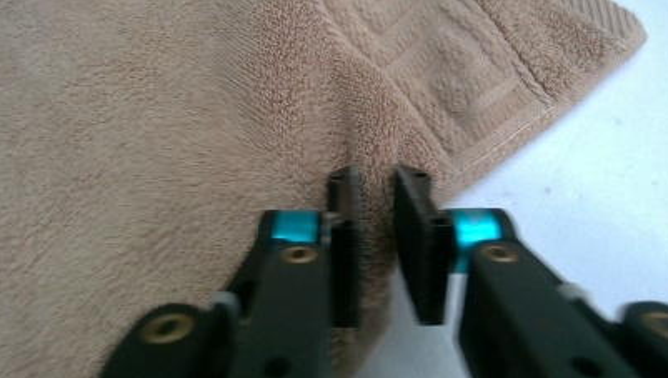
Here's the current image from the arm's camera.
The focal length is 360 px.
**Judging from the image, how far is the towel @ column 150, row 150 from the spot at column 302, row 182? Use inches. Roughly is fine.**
My estimate is 2 in.

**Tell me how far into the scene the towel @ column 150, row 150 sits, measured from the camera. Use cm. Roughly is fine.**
It's about 11 cm away.

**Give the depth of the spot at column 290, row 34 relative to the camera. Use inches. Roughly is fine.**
It's 5 in away.

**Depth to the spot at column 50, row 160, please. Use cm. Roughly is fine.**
The spot at column 50, row 160 sits about 10 cm away.

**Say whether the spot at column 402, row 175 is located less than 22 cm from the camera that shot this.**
yes

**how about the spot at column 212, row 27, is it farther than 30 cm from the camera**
no

